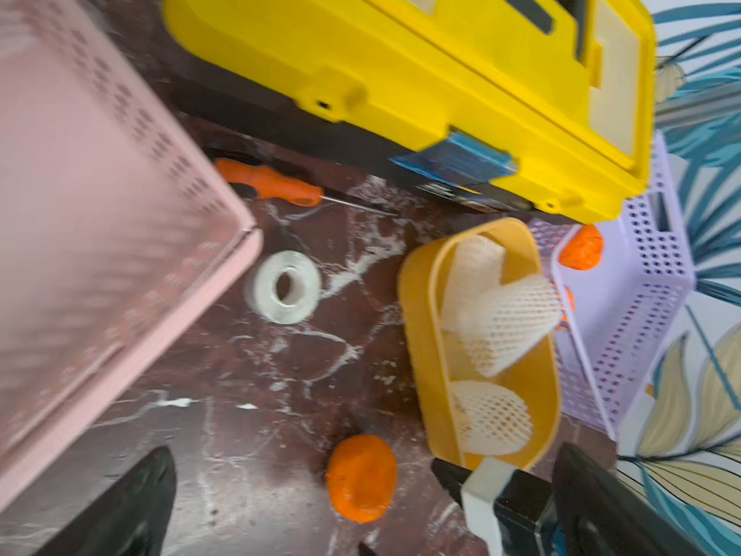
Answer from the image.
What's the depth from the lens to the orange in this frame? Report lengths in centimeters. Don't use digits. Thirty-two centimetres
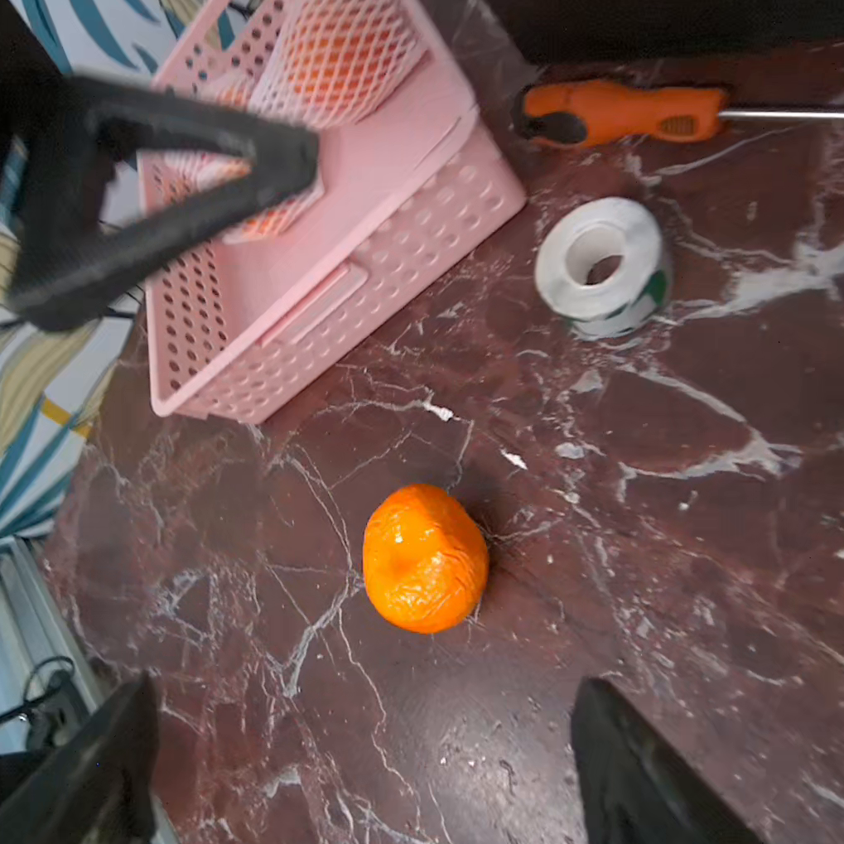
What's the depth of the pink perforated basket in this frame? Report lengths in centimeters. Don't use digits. Thirty-one centimetres
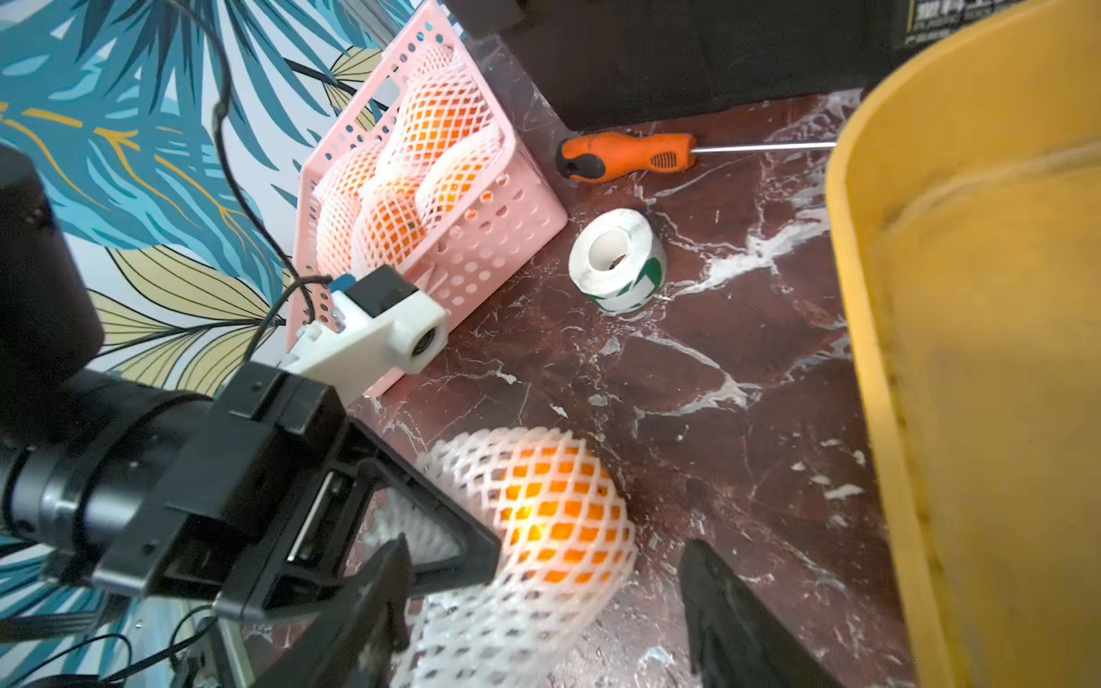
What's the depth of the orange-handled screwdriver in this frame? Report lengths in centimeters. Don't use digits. Twenty-six centimetres
